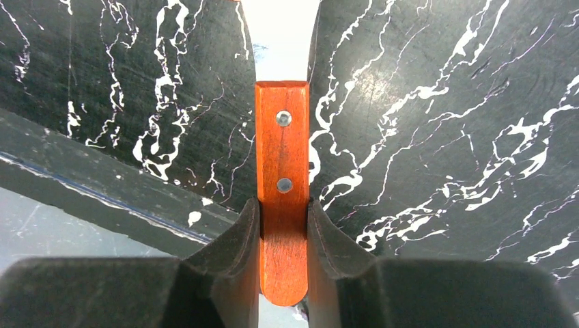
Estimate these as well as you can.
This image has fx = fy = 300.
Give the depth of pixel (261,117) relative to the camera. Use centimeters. ~12.3 cm.
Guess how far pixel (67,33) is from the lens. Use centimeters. ~22.7 cm.
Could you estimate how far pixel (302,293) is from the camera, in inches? ~6.1 in.
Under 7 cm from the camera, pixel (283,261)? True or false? False.
